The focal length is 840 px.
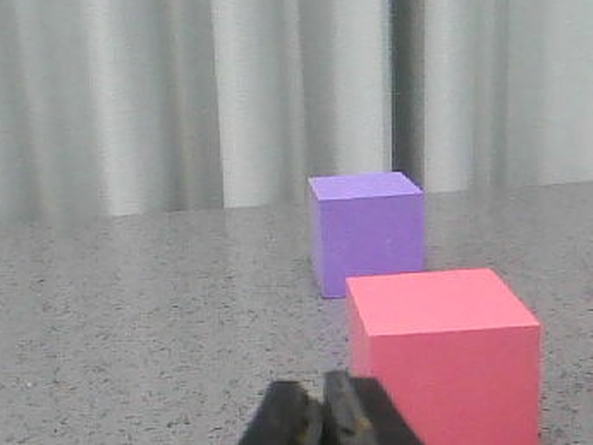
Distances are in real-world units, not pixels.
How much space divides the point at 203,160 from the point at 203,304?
0.260 metres

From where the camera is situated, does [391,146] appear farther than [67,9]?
Yes

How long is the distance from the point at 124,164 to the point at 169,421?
0.378 meters

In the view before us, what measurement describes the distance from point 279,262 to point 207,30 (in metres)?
0.236

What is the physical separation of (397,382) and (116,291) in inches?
10.97

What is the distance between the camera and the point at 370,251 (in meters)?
0.486

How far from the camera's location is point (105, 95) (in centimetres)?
68.7

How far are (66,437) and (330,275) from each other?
0.188m

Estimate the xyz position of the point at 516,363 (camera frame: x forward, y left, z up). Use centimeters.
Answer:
(28.8, -7.6, -4.9)

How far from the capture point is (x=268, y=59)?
702 millimetres

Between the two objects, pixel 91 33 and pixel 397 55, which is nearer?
pixel 91 33

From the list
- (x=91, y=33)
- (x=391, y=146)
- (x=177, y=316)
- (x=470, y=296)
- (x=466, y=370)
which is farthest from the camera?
(x=391, y=146)

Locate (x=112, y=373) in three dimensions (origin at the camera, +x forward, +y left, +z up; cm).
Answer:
(40.9, 8.9, -7.3)

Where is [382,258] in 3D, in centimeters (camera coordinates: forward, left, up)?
(48.8, -5.0, -2.1)

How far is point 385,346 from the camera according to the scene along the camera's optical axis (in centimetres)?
28.4

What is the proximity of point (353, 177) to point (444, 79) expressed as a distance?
0.758 feet

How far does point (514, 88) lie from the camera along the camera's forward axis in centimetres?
75.5

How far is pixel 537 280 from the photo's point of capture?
50.3cm

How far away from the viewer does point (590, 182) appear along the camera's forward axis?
735 millimetres

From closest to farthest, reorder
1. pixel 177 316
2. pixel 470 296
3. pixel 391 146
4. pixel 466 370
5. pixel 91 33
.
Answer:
pixel 466 370 < pixel 470 296 < pixel 177 316 < pixel 91 33 < pixel 391 146

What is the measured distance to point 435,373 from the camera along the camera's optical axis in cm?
28.8

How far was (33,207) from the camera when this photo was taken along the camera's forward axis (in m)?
0.731
